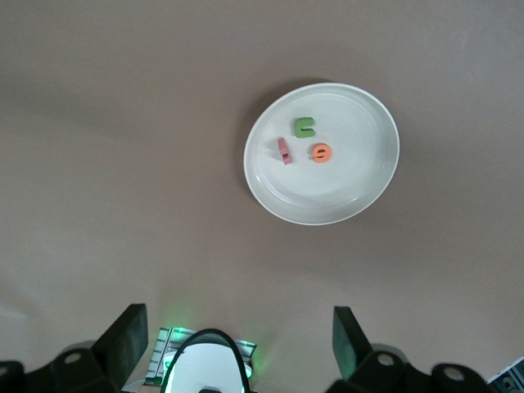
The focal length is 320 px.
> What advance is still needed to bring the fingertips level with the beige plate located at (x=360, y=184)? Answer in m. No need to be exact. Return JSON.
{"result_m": 0.29}
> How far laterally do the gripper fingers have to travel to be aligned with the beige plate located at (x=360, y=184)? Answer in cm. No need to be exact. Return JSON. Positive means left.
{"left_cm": -15}
